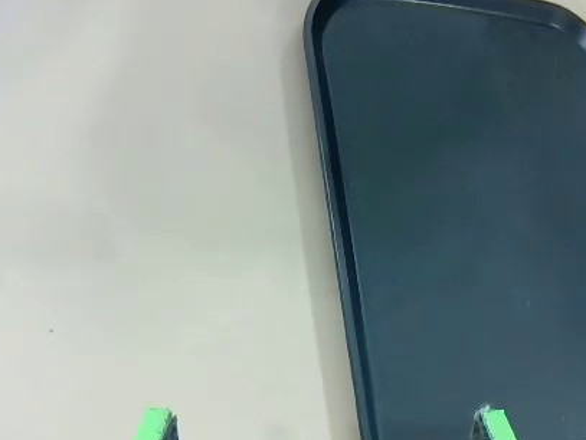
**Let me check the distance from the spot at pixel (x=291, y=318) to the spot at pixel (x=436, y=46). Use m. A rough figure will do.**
about 0.21 m

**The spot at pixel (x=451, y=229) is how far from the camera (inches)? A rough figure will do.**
about 12 in

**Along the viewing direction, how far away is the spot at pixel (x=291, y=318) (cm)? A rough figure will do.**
about 27 cm

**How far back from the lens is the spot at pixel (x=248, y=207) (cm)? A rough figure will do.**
about 28 cm

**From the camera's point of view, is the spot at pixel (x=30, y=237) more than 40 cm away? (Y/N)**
N

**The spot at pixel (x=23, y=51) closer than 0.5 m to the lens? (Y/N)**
Y

